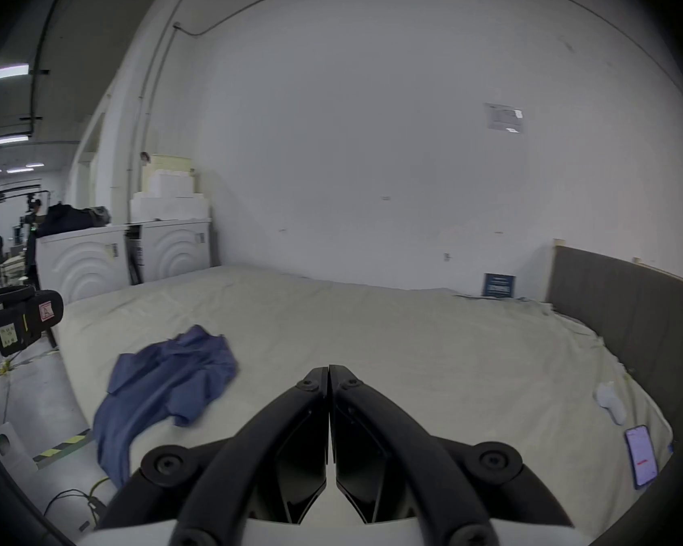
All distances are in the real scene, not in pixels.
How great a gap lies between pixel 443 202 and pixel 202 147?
6.226 feet

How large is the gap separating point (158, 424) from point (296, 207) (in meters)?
1.279

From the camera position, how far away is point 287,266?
4.743 feet

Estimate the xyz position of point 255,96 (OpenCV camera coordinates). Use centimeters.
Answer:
(-61.9, -129.6, 127.7)

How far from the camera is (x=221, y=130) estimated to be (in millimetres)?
1435

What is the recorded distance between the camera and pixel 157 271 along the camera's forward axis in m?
1.101

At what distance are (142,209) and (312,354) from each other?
1.311 m

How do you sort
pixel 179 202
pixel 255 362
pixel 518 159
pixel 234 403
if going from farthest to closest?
pixel 179 202
pixel 518 159
pixel 255 362
pixel 234 403

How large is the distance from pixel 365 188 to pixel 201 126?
5.291 feet

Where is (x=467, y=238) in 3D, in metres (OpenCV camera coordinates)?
(0.642, -0.176, 1.057)

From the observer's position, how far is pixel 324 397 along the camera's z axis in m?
0.083

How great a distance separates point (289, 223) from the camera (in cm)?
138.2

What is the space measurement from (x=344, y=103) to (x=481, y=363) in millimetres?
1405

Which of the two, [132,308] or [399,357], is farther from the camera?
[132,308]

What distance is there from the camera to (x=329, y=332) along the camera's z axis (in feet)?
2.159

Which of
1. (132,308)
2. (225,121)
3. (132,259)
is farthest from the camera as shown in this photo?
(225,121)

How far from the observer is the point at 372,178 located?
1.162 metres

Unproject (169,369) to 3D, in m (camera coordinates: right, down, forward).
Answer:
(-0.365, 0.209, 0.373)

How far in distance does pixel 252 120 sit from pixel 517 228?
5.916 feet

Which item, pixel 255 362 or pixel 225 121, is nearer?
pixel 255 362

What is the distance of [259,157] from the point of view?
136.8 centimetres

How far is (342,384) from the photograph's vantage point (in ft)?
0.280
